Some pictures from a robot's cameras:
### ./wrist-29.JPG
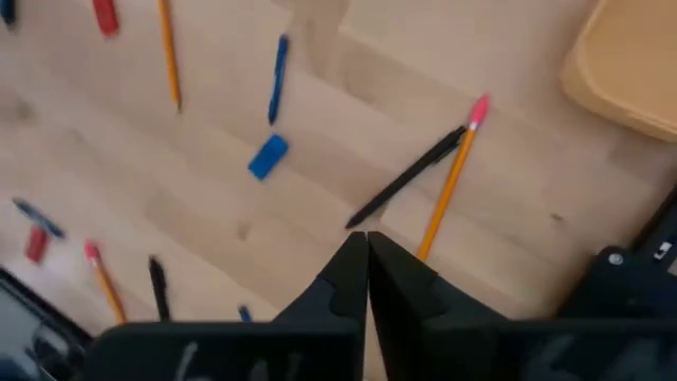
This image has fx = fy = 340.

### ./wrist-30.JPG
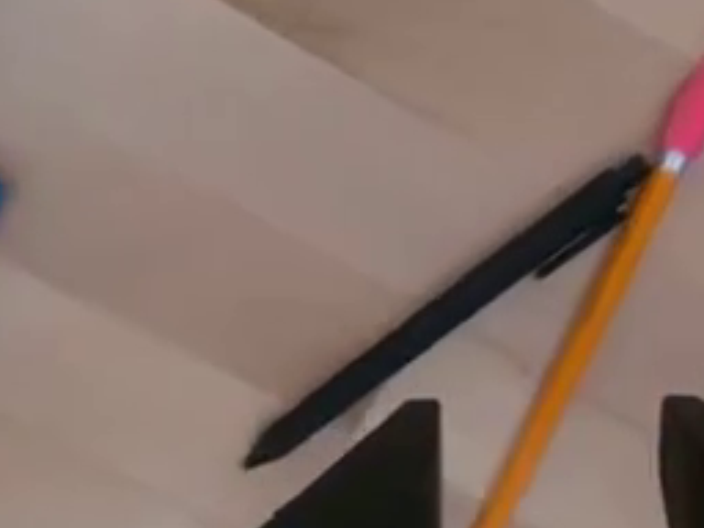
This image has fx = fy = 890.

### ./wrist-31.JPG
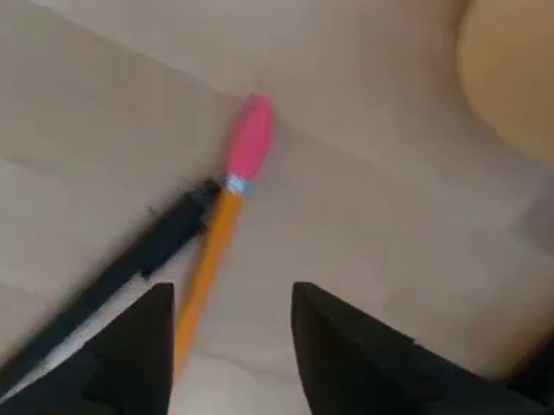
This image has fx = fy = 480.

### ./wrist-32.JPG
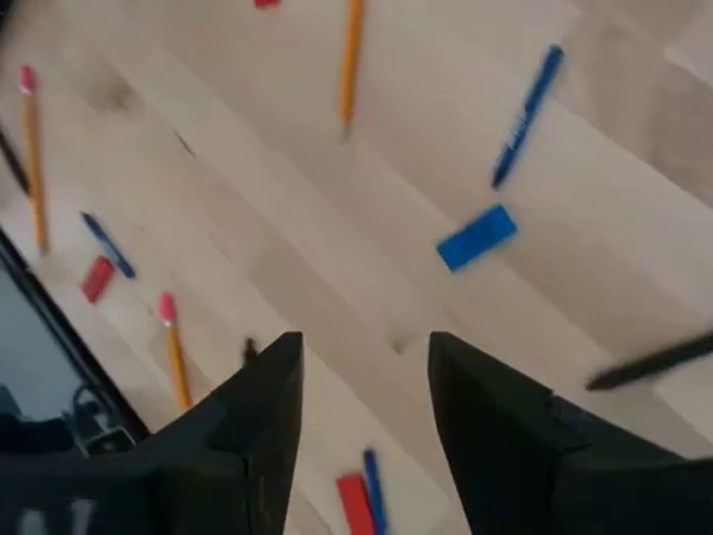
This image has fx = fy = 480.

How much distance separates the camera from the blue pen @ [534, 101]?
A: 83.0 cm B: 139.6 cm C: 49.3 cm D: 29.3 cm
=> D
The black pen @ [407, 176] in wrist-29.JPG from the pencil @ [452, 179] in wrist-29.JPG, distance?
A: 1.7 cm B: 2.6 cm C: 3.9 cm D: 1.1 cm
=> C
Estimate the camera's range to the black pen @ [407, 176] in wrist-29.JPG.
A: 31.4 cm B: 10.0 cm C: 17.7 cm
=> A
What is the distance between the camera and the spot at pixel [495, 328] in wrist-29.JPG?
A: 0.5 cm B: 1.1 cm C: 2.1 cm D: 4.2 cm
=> D
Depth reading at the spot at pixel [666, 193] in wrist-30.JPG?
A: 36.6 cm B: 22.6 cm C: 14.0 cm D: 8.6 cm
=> B
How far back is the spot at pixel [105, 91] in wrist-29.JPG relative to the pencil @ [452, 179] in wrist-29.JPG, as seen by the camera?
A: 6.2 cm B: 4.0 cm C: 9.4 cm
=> C
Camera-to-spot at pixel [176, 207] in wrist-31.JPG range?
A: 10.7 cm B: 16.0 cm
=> B
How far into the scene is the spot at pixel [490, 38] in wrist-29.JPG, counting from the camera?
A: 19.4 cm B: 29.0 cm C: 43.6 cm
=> B
